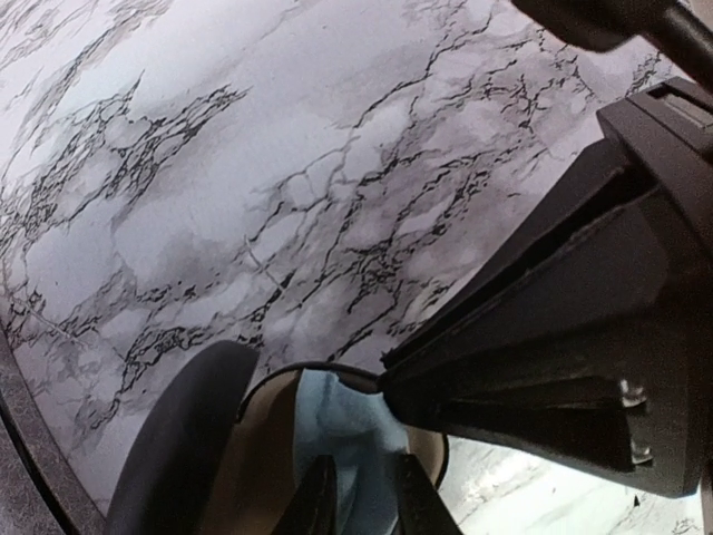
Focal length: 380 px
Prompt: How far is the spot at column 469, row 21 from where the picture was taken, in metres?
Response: Close to 0.130 m.

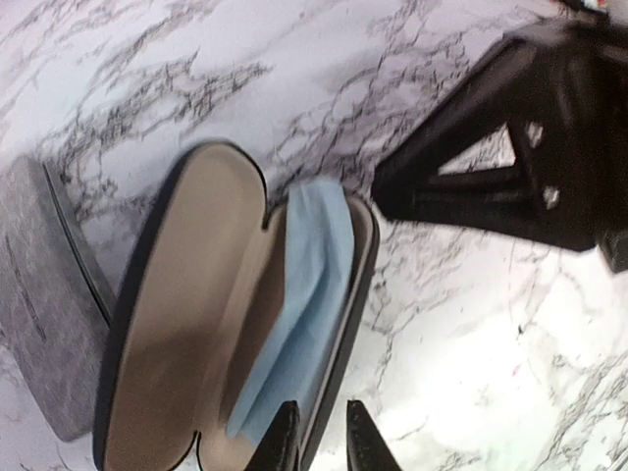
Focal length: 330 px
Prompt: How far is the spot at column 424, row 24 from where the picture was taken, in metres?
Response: Close to 0.204 m.

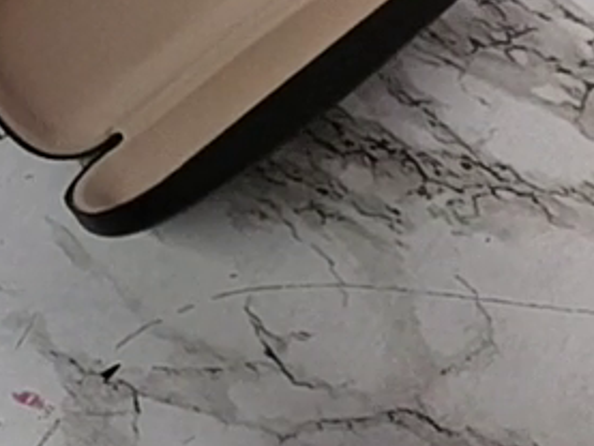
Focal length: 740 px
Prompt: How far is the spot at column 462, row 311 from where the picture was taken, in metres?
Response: Close to 0.205 m.

